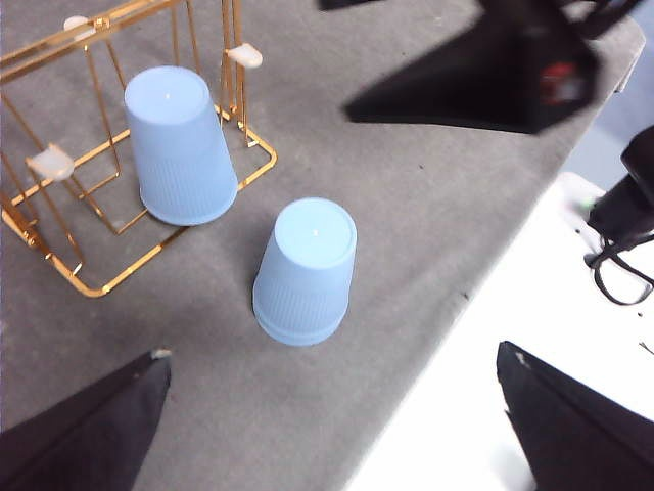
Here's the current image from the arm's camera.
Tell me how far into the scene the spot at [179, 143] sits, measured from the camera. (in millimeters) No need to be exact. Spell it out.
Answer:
Three hundred twenty-nine millimetres.
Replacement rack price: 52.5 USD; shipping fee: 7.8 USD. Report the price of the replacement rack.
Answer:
The replacement rack costs 52.5 USD.
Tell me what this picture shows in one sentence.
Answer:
Two upside-down light blue cups are on a gray surface, one inside a gold wire rack and the other beside it, with dark gripper parts around the edges.
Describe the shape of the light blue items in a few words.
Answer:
Tapered cylinders, wider at the bottom
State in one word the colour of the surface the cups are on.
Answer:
Gray
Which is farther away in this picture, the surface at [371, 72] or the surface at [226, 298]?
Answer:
The surface at [371, 72].
